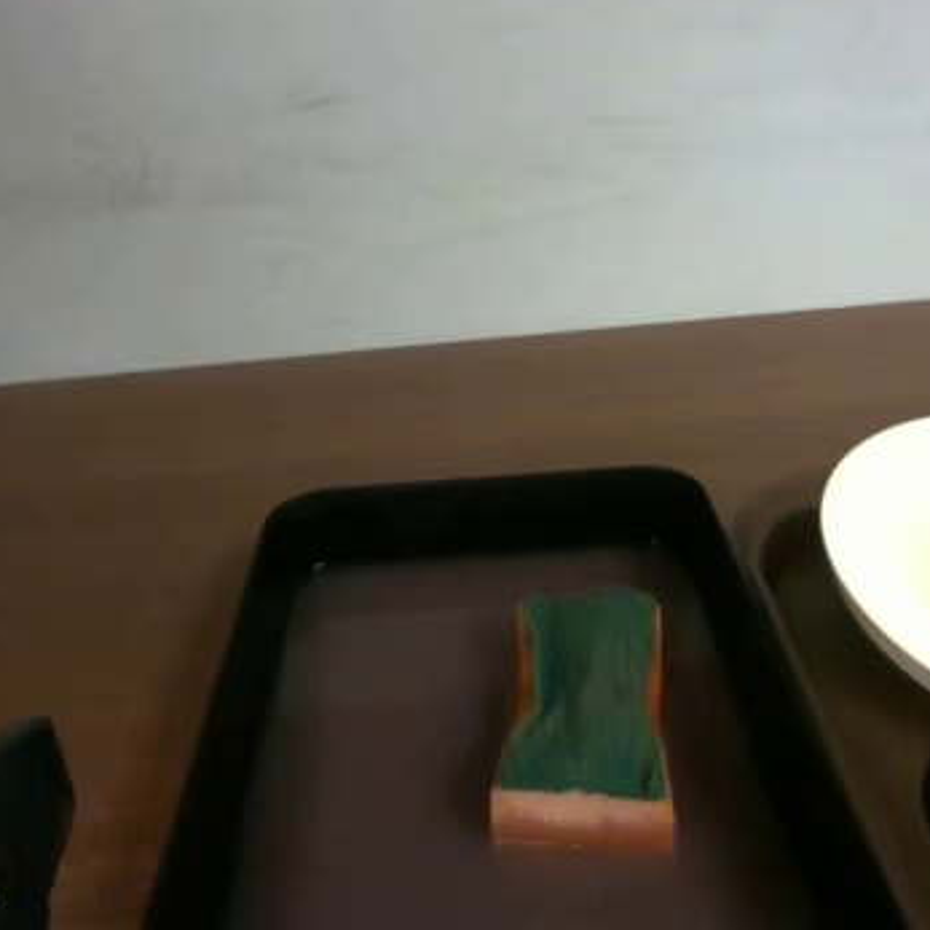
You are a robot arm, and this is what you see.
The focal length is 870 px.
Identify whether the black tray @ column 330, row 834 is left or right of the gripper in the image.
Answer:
Left!
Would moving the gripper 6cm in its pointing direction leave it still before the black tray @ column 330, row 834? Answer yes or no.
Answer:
Yes
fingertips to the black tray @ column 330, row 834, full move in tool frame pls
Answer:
Left by 5.5cm; down by 16.2cm; forward by 12.5cm
